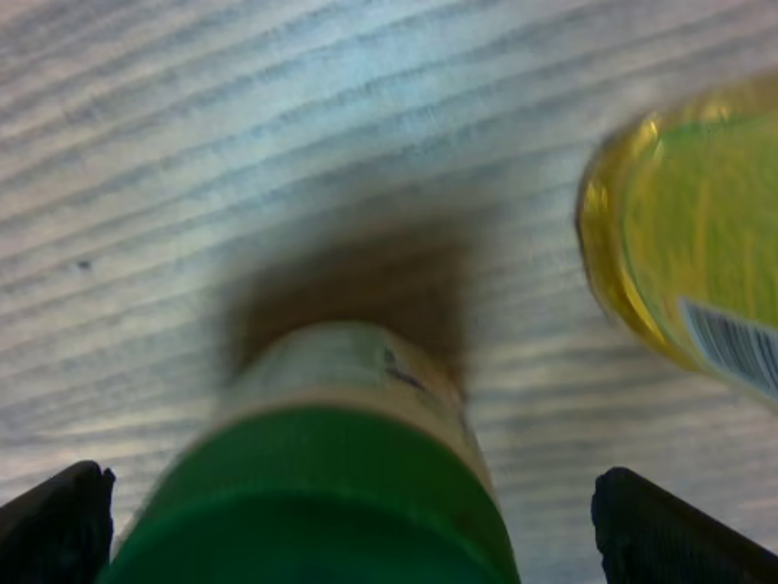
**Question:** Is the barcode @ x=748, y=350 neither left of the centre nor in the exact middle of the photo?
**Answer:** yes

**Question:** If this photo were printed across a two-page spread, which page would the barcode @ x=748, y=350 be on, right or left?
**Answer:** right

